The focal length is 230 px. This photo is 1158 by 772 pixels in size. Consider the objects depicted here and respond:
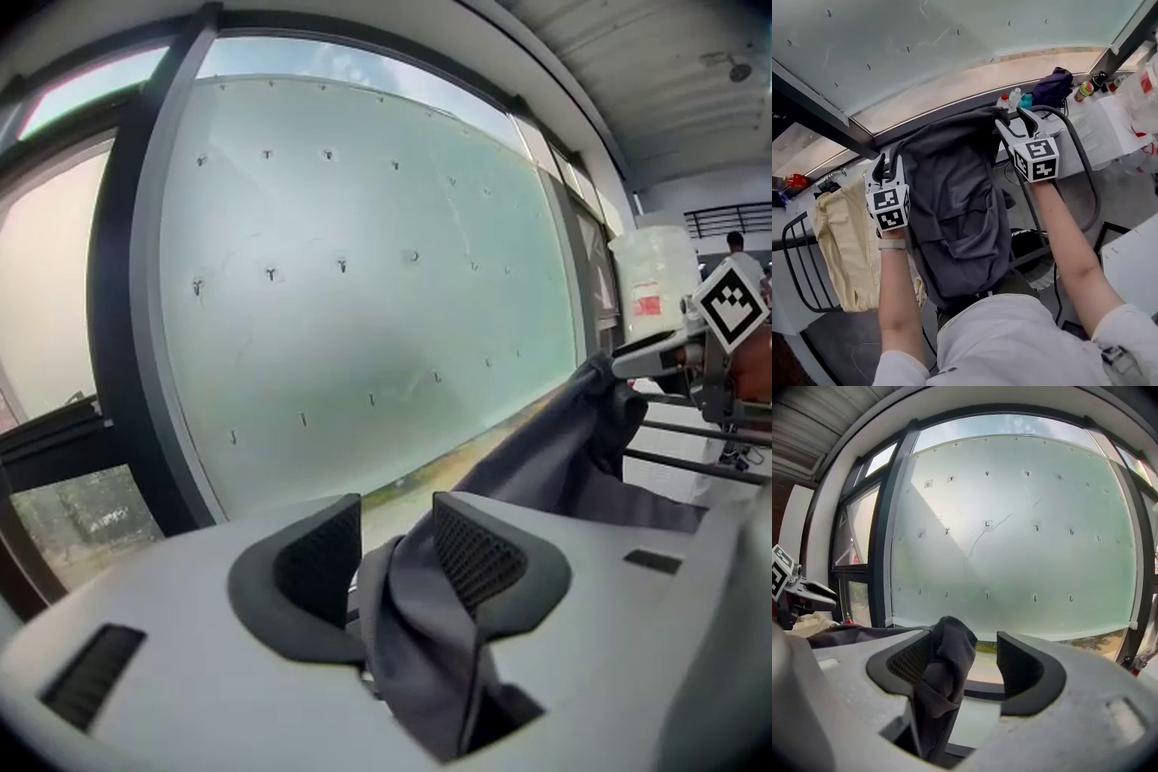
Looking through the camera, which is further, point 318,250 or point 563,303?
point 563,303

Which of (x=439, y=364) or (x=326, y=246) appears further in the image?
(x=439, y=364)

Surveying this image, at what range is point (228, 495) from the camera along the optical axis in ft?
1.28

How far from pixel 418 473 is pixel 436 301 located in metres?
0.46

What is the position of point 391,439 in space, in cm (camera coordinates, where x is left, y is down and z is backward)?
(-1.2, 13.1, -54.3)

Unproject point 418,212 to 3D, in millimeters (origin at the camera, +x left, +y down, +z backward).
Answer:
(-83, -468, -517)

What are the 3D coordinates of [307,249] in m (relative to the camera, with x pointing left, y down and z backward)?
(0.166, -0.283, -0.417)

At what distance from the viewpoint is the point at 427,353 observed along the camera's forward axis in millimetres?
566

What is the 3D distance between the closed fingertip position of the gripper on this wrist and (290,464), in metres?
0.41

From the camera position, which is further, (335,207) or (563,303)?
(563,303)

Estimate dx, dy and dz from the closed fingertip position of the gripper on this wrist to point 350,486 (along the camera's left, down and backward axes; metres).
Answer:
(0.097, 0.183, -0.397)

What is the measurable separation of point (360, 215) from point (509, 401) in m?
0.73

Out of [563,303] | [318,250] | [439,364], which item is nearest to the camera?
[318,250]

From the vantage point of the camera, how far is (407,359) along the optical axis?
0.54 m

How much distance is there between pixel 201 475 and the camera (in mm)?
353

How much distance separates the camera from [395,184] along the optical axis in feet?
1.58

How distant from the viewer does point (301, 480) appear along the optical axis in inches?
17.95

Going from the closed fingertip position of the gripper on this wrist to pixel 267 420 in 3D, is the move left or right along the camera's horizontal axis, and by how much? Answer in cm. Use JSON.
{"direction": "left", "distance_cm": 24.6}

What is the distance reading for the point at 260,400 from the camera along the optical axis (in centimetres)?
41.1

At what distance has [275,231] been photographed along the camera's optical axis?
1.265 ft

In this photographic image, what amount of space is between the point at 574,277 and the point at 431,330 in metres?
1.02

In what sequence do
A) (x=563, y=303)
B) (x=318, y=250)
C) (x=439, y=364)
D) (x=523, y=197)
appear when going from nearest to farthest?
(x=318, y=250) → (x=439, y=364) → (x=523, y=197) → (x=563, y=303)

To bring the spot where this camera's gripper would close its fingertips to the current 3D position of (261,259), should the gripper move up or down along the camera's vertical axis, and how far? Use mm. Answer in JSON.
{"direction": "up", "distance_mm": 303}

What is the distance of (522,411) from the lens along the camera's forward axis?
30.97 inches

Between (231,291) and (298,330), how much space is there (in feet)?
0.50

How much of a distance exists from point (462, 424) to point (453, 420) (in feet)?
0.14

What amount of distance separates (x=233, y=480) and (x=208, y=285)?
0.38 m
